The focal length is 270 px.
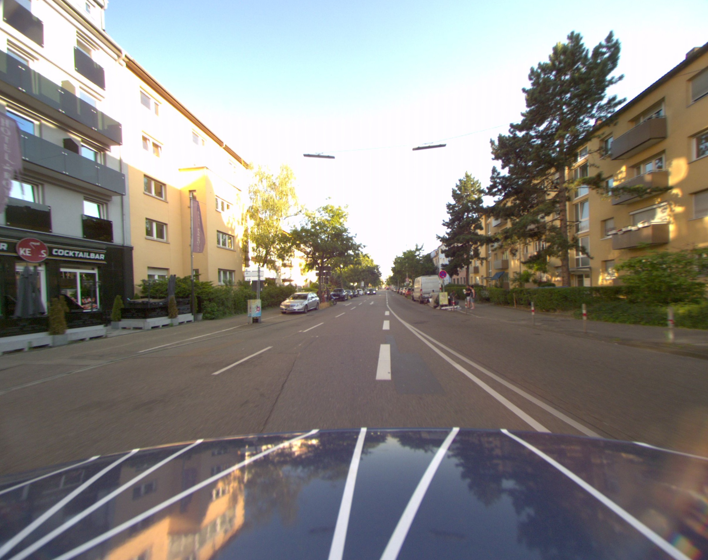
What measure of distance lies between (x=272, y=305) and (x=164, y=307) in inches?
472

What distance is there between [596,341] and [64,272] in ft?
71.0

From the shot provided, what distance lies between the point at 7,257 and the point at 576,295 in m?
24.0

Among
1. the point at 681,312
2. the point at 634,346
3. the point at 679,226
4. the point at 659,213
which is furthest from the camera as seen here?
the point at 659,213

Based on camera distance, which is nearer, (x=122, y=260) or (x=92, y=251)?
(x=92, y=251)

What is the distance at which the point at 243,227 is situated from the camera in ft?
97.9

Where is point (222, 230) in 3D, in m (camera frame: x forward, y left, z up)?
(22.59, 10.47, 3.90)

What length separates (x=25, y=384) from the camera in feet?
19.7

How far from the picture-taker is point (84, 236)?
14.3 meters

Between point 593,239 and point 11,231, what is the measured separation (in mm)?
31681

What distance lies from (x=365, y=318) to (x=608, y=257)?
17.0m

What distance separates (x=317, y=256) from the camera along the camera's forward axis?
94.0ft

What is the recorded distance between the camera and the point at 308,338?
978 centimetres

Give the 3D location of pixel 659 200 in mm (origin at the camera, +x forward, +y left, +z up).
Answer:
(14284, -16559, 4297)

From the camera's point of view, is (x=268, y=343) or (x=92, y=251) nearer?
(x=268, y=343)

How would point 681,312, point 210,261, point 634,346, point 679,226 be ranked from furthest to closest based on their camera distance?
point 210,261, point 679,226, point 681,312, point 634,346

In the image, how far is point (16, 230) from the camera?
12.0 m

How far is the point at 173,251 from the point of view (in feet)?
65.7

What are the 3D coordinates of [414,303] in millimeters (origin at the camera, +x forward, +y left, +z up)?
(27400, -6186, -2403)

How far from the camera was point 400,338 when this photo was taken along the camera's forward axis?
346 inches

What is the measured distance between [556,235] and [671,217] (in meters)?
6.11

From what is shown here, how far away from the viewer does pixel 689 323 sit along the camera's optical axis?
8.02m

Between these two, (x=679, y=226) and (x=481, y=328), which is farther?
(x=679, y=226)
